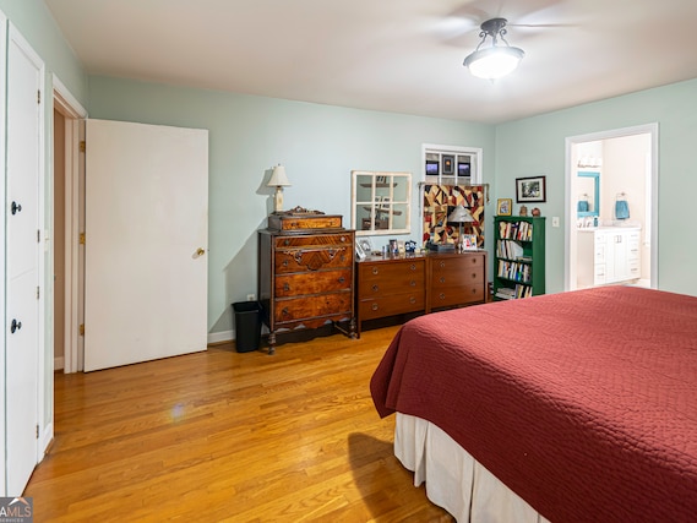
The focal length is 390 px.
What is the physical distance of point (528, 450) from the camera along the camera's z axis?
1.22 metres

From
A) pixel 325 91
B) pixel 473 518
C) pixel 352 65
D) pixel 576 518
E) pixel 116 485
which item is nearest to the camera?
pixel 576 518

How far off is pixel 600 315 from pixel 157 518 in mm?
2318

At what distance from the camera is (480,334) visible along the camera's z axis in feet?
5.71

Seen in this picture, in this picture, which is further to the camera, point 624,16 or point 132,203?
point 132,203

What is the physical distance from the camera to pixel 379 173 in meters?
4.62

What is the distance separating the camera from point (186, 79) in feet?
11.1

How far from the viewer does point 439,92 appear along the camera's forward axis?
3.84 metres

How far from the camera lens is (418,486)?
72.9 inches

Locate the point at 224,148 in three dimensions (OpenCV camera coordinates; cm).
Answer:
(-120, -109, 378)

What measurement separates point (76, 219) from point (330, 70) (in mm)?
2374

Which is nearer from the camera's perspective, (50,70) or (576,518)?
(576,518)

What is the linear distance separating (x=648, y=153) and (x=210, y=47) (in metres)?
6.75

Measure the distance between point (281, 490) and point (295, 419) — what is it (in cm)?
64

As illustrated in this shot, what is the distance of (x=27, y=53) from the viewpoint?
1.82m

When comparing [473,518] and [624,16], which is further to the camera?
[624,16]

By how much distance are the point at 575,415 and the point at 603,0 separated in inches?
89.1

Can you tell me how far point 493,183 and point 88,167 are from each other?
472 cm

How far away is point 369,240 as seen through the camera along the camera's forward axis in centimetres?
465

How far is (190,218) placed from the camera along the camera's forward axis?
352cm

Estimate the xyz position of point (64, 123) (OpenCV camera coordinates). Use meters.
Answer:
(-2.25, -1.09, 3.08)

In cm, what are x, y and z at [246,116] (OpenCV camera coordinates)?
(-101, -143, 386)

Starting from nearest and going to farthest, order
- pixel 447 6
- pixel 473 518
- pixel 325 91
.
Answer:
pixel 473 518 → pixel 447 6 → pixel 325 91
